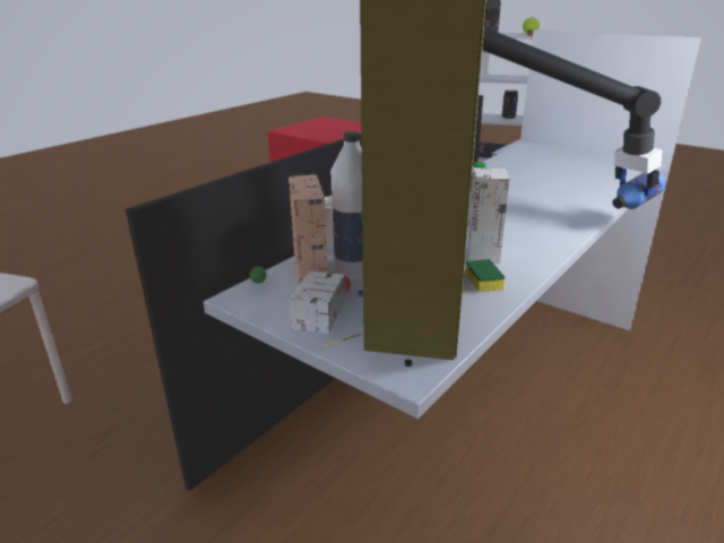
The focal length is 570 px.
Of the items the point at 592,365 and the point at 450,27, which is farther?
the point at 592,365

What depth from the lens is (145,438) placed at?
1778 millimetres

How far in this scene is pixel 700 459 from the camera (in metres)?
1.675

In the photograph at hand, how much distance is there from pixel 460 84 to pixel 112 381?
174.0 centimetres

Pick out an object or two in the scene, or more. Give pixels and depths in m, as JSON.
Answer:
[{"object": "sponge", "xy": [484, 275], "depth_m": 1.197}, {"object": "bottle", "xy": [347, 208], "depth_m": 1.183}, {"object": "box", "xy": [488, 214], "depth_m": 1.264}]

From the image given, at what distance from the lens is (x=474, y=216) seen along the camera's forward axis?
126.9cm

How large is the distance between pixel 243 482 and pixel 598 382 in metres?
1.241

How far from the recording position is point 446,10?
29.18 inches

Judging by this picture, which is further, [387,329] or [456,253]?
[387,329]

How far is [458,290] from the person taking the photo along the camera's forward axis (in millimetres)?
923

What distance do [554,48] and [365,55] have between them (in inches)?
60.52

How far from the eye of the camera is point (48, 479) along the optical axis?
1.637 metres

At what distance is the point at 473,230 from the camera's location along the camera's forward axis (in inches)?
50.57

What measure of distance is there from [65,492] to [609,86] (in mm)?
1751

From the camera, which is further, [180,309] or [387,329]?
[180,309]

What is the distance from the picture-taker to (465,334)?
1.059 metres

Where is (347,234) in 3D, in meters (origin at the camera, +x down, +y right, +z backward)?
(-0.078, -0.030, -1.211)

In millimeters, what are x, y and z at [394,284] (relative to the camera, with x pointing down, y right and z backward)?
(21, 53, -942)
